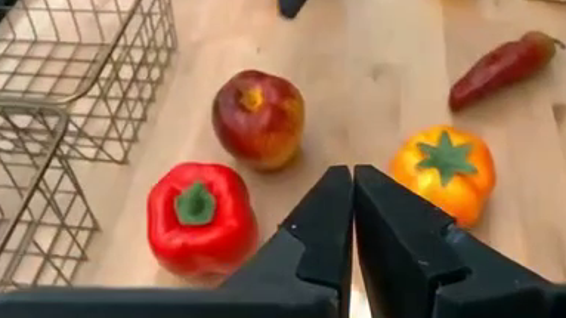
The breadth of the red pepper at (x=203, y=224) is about 0.071 m.
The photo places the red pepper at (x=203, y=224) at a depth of 0.319 m.
